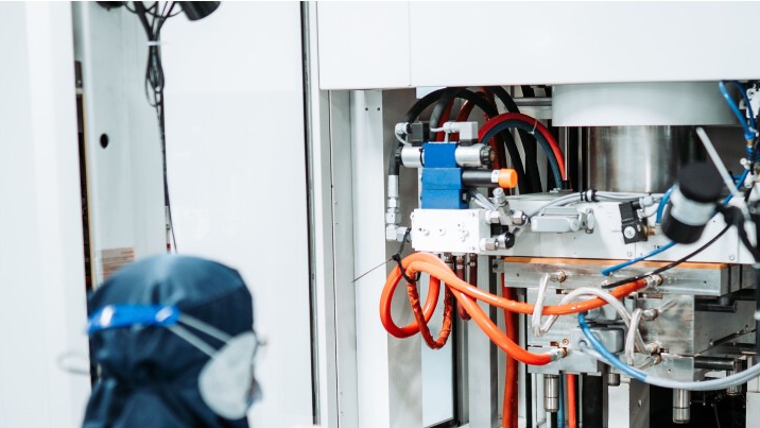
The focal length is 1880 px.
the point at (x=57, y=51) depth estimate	3.01 meters.
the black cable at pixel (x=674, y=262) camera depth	3.08 meters.
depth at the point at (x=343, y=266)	3.36 meters.
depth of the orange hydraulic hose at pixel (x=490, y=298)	3.18 meters.
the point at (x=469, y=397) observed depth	3.64 meters.
